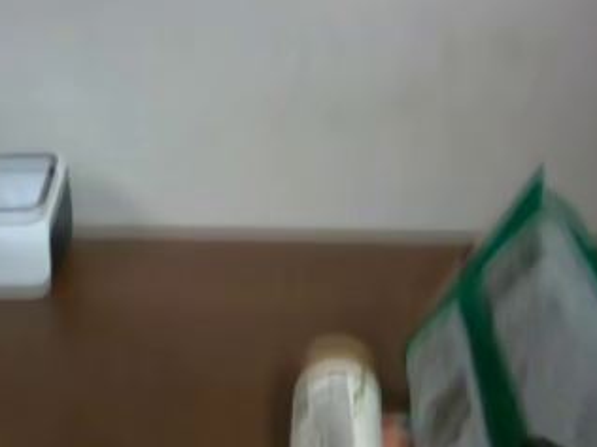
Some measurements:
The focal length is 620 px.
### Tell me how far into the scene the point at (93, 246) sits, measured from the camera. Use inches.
23.3 inches

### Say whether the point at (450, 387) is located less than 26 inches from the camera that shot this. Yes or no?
yes

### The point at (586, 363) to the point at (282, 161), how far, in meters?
0.417 meters

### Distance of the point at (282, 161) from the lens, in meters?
0.616 meters

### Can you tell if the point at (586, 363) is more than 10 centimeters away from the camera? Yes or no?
yes

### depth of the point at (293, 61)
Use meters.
0.577 meters

